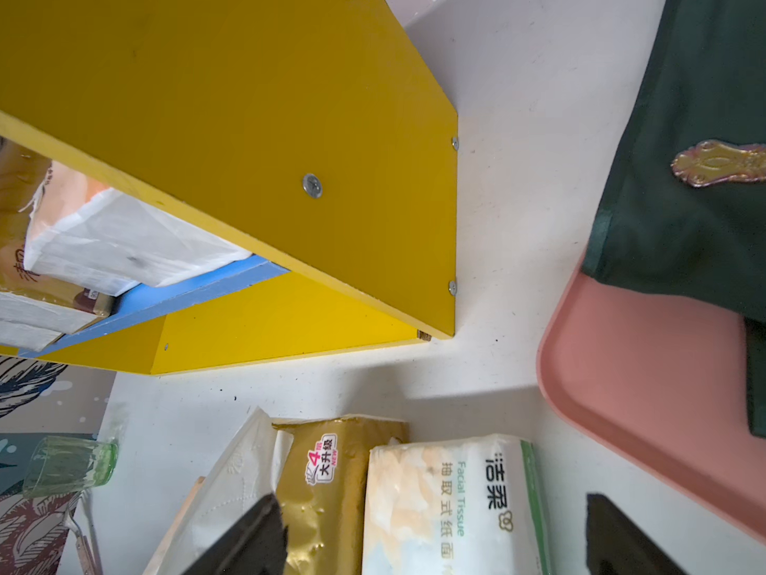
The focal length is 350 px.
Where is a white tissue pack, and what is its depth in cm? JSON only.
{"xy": [454, 546], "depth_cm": 16.1}
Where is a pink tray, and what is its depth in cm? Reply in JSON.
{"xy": [643, 358], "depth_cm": 18.8}
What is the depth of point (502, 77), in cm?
30.3
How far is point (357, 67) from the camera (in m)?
0.202
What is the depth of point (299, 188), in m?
0.157
